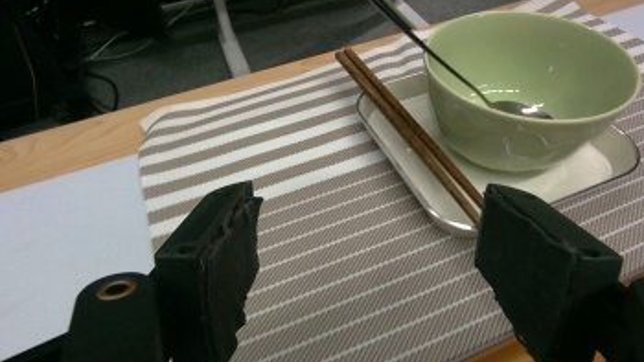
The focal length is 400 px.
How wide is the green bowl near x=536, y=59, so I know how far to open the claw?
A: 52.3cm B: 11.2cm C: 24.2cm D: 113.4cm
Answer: B
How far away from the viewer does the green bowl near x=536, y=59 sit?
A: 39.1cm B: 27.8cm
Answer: B
